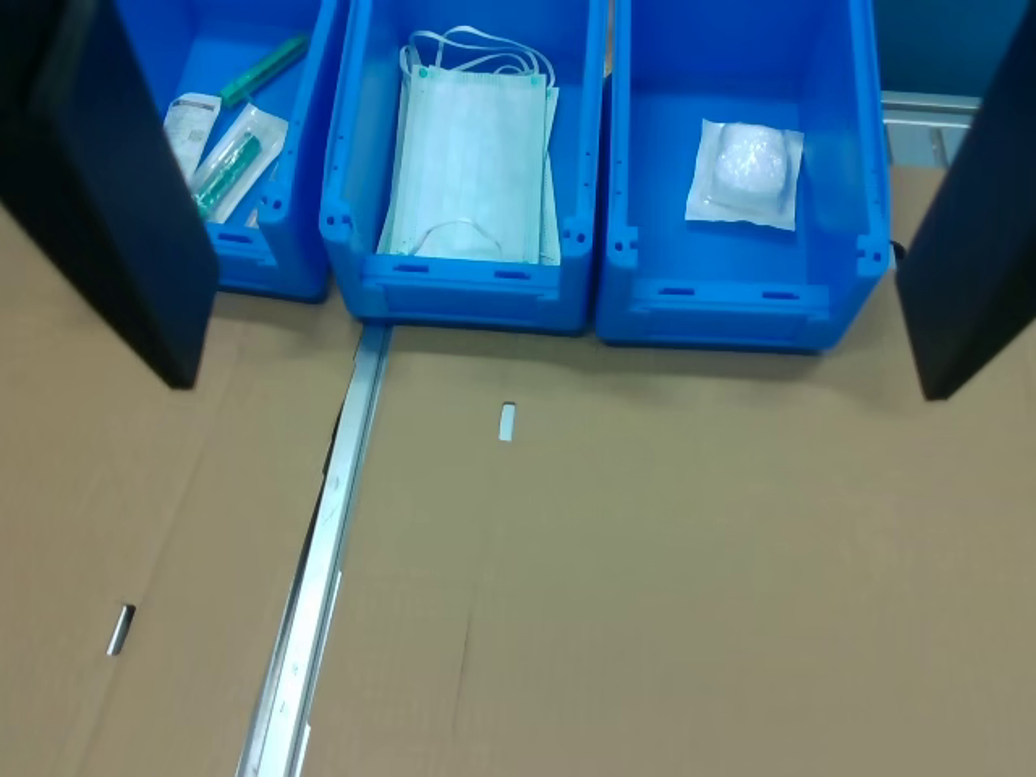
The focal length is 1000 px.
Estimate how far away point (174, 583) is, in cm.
54.1
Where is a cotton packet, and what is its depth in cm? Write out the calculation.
Position in the image: (747, 169)
Endpoints: (695, 169), (796, 180)
Size in pixels = sqrt((796 - 695)**2 + (180 - 169)**2) = 102 px
Physical size ~ 6.7 cm
Depth = focal length * physical size / size in pixels = 1000 * 6.7 / 102 = 65.7 cm
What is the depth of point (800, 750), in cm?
49.6
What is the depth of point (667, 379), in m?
0.62
